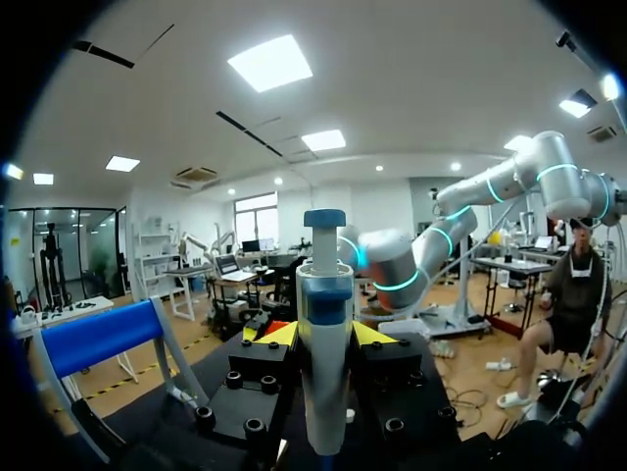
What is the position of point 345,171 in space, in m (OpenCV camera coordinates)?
(0.471, -1.655, 4.425)

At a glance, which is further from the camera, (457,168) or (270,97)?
(457,168)

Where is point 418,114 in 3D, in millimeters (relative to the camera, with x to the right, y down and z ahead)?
(1257, -1744, 2157)

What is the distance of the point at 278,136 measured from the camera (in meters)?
2.728

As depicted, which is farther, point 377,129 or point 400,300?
point 377,129

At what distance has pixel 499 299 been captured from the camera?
7.793ft

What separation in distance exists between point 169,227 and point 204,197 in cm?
158.5

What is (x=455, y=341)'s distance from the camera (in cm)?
164.5

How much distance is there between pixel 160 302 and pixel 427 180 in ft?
18.947

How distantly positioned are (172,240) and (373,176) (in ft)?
16.894

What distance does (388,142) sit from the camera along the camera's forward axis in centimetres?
315.6

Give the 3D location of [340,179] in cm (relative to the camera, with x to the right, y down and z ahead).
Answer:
(40.6, -166.3, 502.8)

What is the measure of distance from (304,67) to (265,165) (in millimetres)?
2722

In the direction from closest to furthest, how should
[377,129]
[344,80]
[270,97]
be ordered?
[344,80]
[270,97]
[377,129]

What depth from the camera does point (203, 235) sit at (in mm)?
5094

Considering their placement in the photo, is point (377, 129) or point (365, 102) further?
point (377, 129)

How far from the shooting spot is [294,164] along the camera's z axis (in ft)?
12.690

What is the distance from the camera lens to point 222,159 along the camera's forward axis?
314.4cm

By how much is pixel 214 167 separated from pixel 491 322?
5.013 m

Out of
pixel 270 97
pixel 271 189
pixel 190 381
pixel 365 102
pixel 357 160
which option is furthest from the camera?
pixel 271 189

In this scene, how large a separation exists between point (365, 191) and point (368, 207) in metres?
0.420

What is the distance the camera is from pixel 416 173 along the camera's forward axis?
15.022 feet

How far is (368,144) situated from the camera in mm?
3239
